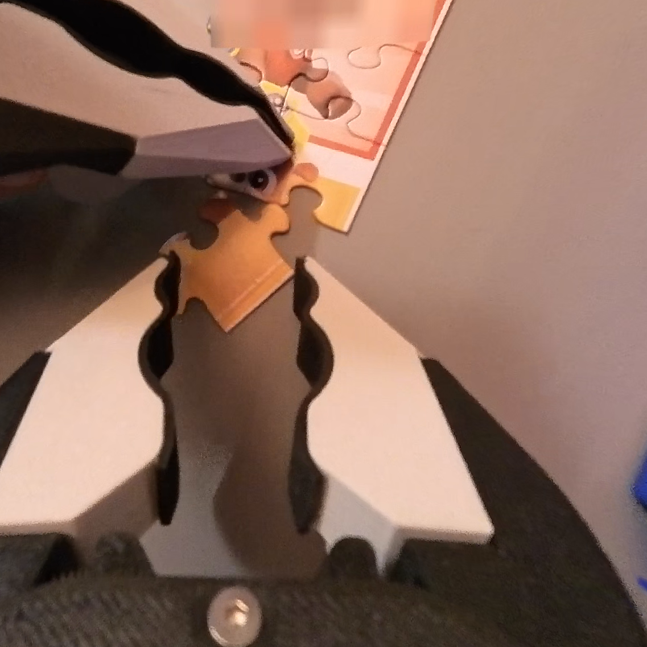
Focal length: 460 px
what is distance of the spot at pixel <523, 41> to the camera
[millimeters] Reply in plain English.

The range from the camera to the spot at pixel <523, 41> is 163 millimeters.

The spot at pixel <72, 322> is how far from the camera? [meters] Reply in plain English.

The distance between the lens and the spot at pixel <72, 322> is 0.155 meters.

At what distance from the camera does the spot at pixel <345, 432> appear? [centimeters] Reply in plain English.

The camera sees the spot at pixel <345, 432> at a depth of 7.9 centimeters.

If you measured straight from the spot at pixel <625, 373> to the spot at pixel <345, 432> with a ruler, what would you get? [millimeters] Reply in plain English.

The real-world distance between the spot at pixel <625, 373> and the spot at pixel <345, 432> is approximately 115 millimeters.

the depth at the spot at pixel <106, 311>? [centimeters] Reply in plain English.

The spot at pixel <106, 311> lies at roughly 9.7 centimeters from the camera.

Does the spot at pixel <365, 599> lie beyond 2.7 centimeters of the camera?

Yes.

